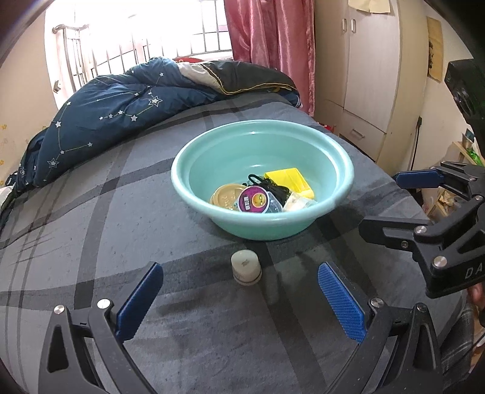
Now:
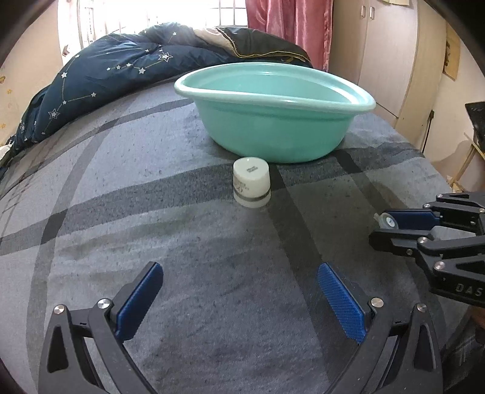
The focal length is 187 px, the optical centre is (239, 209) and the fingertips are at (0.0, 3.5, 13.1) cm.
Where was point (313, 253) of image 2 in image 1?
[292, 319]
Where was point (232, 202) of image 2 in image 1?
[233, 282]
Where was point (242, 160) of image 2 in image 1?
[237, 254]
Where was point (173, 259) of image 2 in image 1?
[196, 329]
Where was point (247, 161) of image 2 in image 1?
[241, 255]
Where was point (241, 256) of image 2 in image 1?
[242, 325]
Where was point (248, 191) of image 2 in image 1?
[244, 279]
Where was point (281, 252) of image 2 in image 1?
[269, 320]
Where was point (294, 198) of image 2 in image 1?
[279, 275]
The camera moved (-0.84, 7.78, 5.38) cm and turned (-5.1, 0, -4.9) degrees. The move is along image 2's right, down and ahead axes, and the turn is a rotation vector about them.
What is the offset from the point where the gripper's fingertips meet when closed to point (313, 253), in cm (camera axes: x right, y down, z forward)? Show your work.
Match in image 1: (292, 319)
Lens distortion: too large to triangulate
Depth: about 13.9 cm
Right of the camera: about 5.9 cm
Down from the camera: about 3.6 cm
From the fingertips = (right, down, depth) - fingertips = (5.9, 3.6, 13.9) - (0.0, 3.5, 13.1) = (5.9, 0.1, 0.8) cm
Between the fingers? no
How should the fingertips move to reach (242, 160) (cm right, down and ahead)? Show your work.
Match in image 1: (237, 254)
Lens distortion: small
Corrected for the turn = (237, 254) rotated by (5.1, 0, 4.9) degrees = (234, 236)
Parallax in y = 236 - 160 = 76 px
Pixels from centre = 236 - 209 = 27 px
Depth = (focal length * move down - pixels from centre * move ahead) / parallax = (187 * 7.78 - 27 * 5.38) / 76 = (1454.86 - 145.26) / 76 = 1309.6 / 76 = 17.2 cm
Right of the camera = (x - centre x) * depth / focal length = (242 - 239) * 17.2 / 187 = 0.3 cm
Down from the camera = (y - centre y) * depth / focal length = (160 - 209) * 17.2 / 187 = -4.5 cm
From the fingertips = (right, down, depth) - fingertips = (0.3, -4.5, 17.2) - (0.0, 3.5, 13.1) = (0.3, -8.0, 4.1) cm
Between the fingers? no
